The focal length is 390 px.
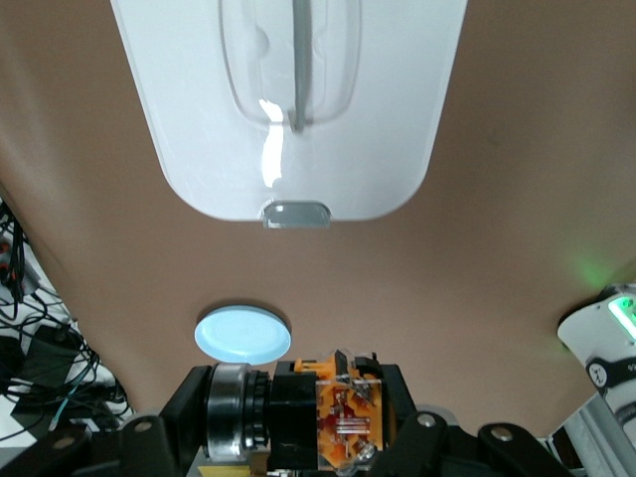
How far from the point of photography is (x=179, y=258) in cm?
62.3

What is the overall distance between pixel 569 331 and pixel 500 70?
55.3 cm

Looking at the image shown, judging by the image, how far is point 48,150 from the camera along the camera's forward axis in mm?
486

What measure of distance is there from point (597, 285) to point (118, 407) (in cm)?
110.3

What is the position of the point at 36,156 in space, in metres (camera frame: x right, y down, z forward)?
(-0.366, -0.108, 0.491)

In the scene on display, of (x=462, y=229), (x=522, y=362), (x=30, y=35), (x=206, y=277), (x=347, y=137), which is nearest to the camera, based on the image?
(x=347, y=137)

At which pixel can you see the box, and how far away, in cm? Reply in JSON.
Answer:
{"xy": [397, 119], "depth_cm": 30.8}

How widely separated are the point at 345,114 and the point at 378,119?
0.088ft

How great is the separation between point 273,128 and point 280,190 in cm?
5.9

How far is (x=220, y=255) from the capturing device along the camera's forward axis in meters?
0.620

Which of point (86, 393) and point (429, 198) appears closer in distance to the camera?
point (429, 198)

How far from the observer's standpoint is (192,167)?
333mm

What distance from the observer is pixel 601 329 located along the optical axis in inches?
26.41

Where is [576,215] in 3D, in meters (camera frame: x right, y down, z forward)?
(0.390, -0.038, 0.579)

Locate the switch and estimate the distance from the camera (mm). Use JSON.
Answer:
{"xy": [344, 416], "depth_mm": 136}

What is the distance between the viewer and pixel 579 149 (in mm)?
504

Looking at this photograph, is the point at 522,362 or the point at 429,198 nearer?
the point at 429,198

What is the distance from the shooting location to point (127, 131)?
473 millimetres

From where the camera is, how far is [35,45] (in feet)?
1.333
